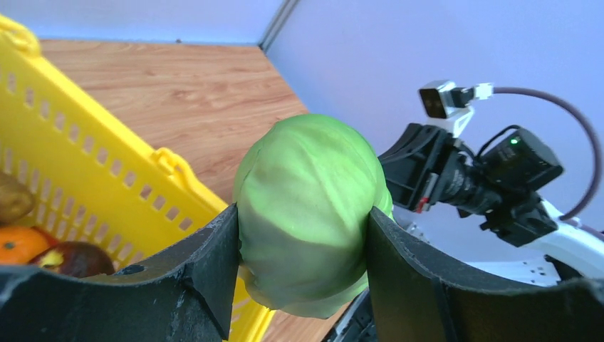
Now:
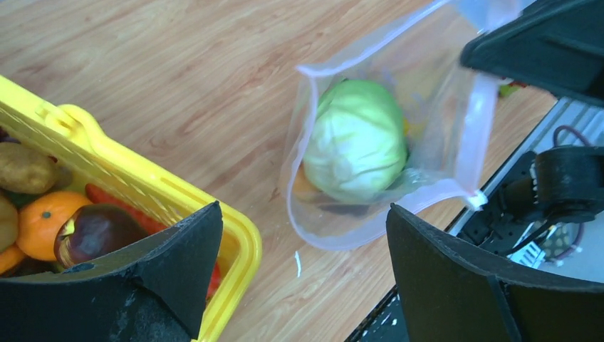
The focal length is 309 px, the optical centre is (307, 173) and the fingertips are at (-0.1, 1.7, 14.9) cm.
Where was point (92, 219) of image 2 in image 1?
[82, 252]
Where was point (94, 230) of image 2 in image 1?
[84, 262]
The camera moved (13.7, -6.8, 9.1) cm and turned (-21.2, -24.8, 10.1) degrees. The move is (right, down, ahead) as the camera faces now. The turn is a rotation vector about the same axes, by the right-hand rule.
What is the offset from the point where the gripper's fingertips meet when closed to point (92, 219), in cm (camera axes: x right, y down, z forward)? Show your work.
In image 1: (82, 252)
Lens distortion: small
Corrected for the turn = (82, 252) rotated by (21.2, 24.8, -10.1) degrees = (254, 152)
Parallax in x = 254 - 92 = 162 px
Pixels from centre = 254 - 307 = -53 px
Depth = (focal length * move right - pixels from centre * move ahead) / parallax = (309 * 13.7 - (-53) * 9.1) / 162 = (4233.3 - (-482.3)) / 162 = 4715.6 / 162 = 29.1 cm
Right of the camera ~ -20.5 cm
Down from the camera ~ 4.3 cm
Offset = (right, down, depth) - fingertips = (-20.5, 4.3, 29.1) - (-0.1, 1.7, 14.9) = (-20.4, 2.6, 14.2) cm
Would the fingertips close on that exact spot? no
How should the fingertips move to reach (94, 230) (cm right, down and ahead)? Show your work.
In image 1: (84, 262)
Lens distortion: small
Corrected for the turn = (84, 262) rotated by (21.2, 24.8, -10.1) degrees = (258, 159)
Parallax in x = 258 - 94 = 164 px
Pixels from centre = 258 - 307 = -49 px
Depth = (focal length * move right - pixels from centre * move ahead) / parallax = (309 * 13.7 - (-49) * 9.1) / 164 = (4233.3 - (-445.9)) / 164 = 4679.2 / 164 = 28.5 cm
Right of the camera ~ -20.0 cm
Down from the camera ~ 5.3 cm
Offset = (right, down, depth) - fingertips = (-20.0, 5.3, 28.5) - (-0.1, 1.7, 14.9) = (-19.9, 3.6, 13.6) cm
Would the fingertips close on that exact spot? no
